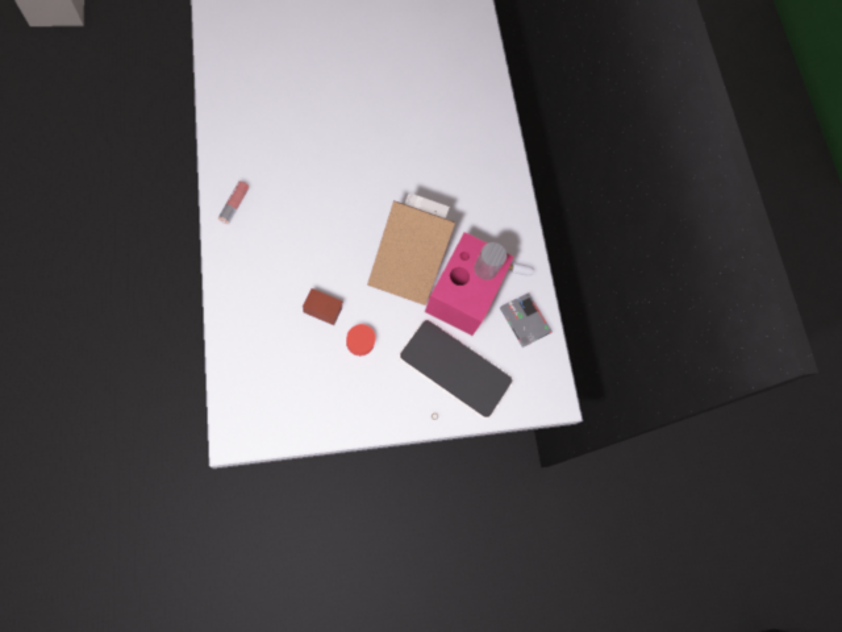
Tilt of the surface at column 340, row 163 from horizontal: 0°
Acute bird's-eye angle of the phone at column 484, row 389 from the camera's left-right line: 34°
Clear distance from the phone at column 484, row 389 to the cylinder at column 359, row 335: 3.5 cm
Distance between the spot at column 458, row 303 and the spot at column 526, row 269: 14.8 cm
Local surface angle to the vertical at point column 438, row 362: 90°
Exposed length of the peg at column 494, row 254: 4.8 cm
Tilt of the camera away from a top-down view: 20°
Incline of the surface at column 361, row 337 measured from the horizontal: 0°
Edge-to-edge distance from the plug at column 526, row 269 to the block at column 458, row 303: 0.7 cm
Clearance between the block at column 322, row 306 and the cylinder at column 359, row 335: 2.3 cm
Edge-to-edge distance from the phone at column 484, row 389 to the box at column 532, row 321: 4.6 cm
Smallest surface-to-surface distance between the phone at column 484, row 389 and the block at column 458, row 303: 0.9 cm
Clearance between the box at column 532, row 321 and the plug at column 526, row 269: 2.7 cm
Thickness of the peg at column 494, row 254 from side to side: 3.4 cm
